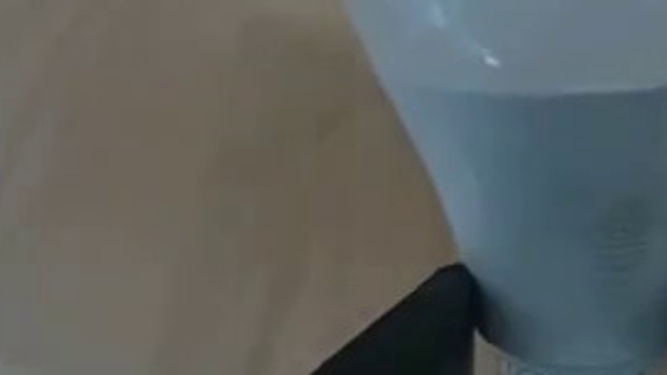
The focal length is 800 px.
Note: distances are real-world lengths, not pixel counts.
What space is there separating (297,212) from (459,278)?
45 millimetres

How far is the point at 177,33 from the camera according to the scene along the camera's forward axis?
142mm

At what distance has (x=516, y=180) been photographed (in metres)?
0.089

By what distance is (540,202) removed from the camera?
89 mm

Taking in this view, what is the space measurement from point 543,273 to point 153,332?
0.079 metres

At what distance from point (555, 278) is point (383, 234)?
0.045 m

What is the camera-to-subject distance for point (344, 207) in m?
0.135

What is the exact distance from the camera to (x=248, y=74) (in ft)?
0.455

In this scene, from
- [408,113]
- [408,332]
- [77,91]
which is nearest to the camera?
[408,332]

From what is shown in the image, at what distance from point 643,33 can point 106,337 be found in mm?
105

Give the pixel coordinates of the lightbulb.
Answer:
(584, 62)

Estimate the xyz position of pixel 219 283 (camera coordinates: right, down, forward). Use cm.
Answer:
(-1.8, 1.6, 14.3)

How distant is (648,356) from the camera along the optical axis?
0.313 ft

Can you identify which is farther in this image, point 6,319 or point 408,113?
point 6,319

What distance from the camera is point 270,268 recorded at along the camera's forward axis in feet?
0.461

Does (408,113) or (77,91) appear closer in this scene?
(408,113)

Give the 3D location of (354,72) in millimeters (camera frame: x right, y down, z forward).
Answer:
(4, -19, 133)

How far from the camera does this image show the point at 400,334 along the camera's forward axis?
0.269 ft
